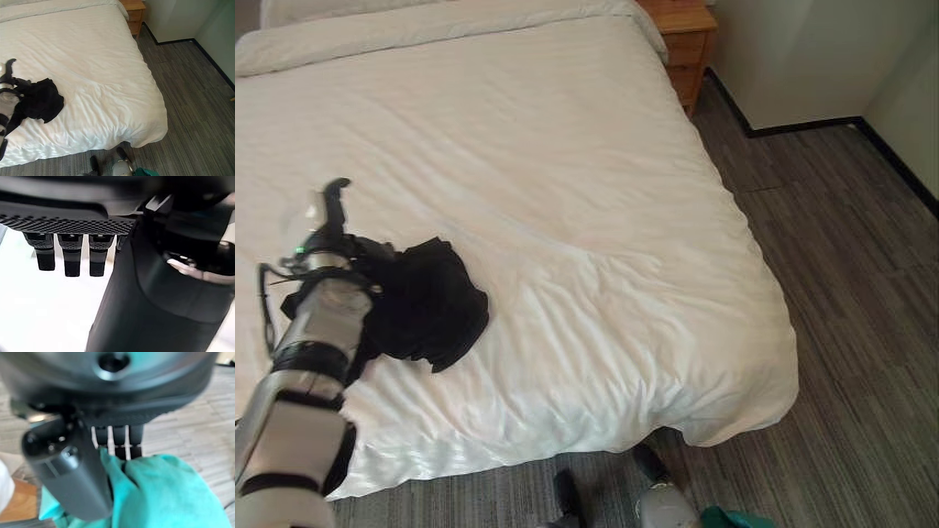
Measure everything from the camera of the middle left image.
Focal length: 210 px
[request] Estimate how far from the lens the spot at 100,230 is.
A: 8.5 centimetres
B: 18.1 centimetres
[reply] A
[request] Estimate how far from the lens the spot at 66,189 is.
A: 2.3 centimetres
B: 5.2 centimetres
C: 3.5 centimetres
[reply] B
[request] Estimate how far from the lens the spot at 83,211 is.
A: 6.2 centimetres
B: 4.2 centimetres
[reply] A
[request] Estimate how far from the lens the spot at 117,340 is.
A: 4.1 centimetres
B: 6.2 centimetres
[reply] B
[request] Estimate how far from the lens the spot at 104,241 is.
A: 9.8 centimetres
B: 14.0 centimetres
C: 20.0 centimetres
D: 28.7 centimetres
[reply] B
[request] Estimate how far from the lens the spot at 125,234 is.
A: 14.7 centimetres
B: 9.0 centimetres
C: 5.5 centimetres
[reply] B
[request] Camera-to-spot at 51,212 range?
A: 14.5 centimetres
B: 4.2 centimetres
C: 6.3 centimetres
D: 9.6 centimetres
[reply] C
